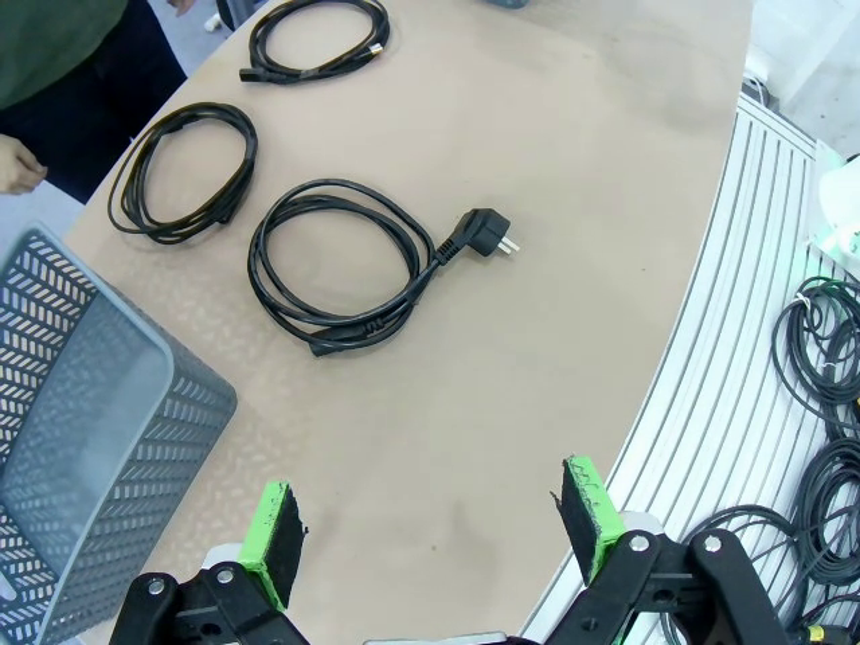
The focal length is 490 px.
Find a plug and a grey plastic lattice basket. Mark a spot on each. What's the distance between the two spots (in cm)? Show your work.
Plug: at (481, 229), depth ≈ 38.9 cm
Grey plastic lattice basket: at (114, 415), depth ≈ 37.9 cm
Difference across the image ≈ 37.0 cm
Depth difference = 38.9 − 37.9 = 1.0 cm
Distance = √(difference across the image² + depth difference²) = √(37.0² + 1.0²) = 37.0 cm
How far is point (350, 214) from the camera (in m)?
0.428
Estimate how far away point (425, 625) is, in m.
0.339
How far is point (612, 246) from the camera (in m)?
0.418
